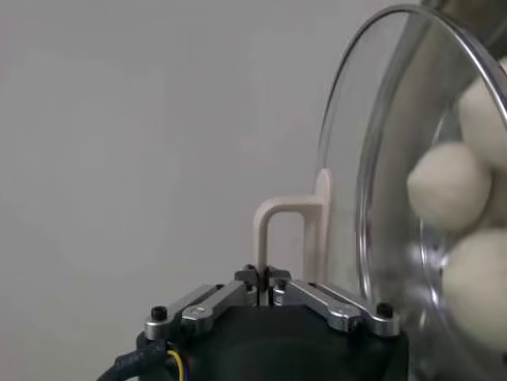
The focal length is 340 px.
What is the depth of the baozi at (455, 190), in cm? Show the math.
Real span ≈ 6.1 cm
Endpoints: (418, 163), (482, 210)
Span in pixels = √((482 - 418)² + (210 - 163)²) = 79 px
Depth = focal length · real span / span in pixels = 340 · 6.1 / 79 = 26.3 cm
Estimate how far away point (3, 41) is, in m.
0.503
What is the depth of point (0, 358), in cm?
54.5
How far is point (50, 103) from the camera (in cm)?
51.6
